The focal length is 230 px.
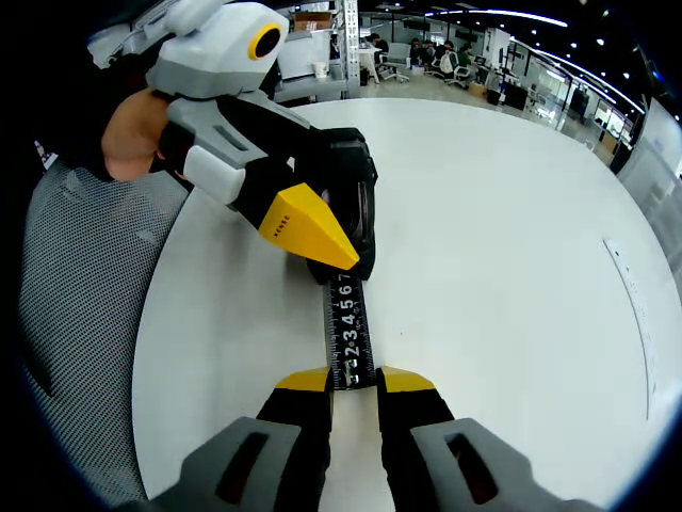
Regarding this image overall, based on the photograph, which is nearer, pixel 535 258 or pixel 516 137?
pixel 535 258

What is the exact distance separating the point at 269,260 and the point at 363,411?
131mm

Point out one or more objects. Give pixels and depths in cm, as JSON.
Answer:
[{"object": "blade", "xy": [347, 325], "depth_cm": 11.9}]

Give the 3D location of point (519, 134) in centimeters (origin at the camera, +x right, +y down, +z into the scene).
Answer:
(37.4, -28.4, 33.2)

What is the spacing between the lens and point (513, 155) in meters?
0.269

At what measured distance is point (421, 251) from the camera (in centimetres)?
17.1

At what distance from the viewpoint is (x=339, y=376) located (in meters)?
0.105

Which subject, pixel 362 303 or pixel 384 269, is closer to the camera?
pixel 362 303

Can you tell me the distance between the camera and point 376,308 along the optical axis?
148mm

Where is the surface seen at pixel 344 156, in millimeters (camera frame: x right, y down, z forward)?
(-3, -57, 112)

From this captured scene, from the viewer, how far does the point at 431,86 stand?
9.406 feet

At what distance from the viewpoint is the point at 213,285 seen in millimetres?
164

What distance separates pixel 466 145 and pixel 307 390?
0.355 metres

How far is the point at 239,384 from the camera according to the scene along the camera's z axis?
121 mm

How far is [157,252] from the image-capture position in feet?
0.681

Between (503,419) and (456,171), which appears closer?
(503,419)

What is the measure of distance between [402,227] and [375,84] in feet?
13.063

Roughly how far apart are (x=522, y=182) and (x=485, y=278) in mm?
190
